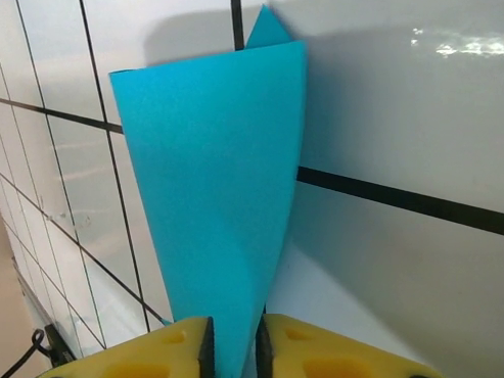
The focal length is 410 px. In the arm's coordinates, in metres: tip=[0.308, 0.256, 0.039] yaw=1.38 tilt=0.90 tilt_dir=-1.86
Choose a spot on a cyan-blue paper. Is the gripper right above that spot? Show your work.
Cyan-blue paper: at (212, 124)
Where the gripper would land: (315, 288)
Error right in the image ~ -0.029 m
Error up in the image ~ 0.042 m
Image right, in the arm's axes = (cos(yaw), sin(yaw)) = (cos(1.38), sin(1.38)) = (0.190, 0.982)
Image up, in the arm's axes = (-sin(yaw), cos(yaw)) = (-0.982, 0.190)
Move = error right * image right + error up * image up = -0.029 * (0.190, 0.982) + 0.042 * (-0.982, 0.190) = (-0.047, -0.020) m
Target = tip + move = (0.308, 0.256) + (-0.047, -0.020) = (0.261, 0.236) m
Distance to move = sqrt((-0.047)**2 + (-0.020)**2) = 0.051 m
Lined up (within 0.02 m)? 0.051 >= 0.02, so no
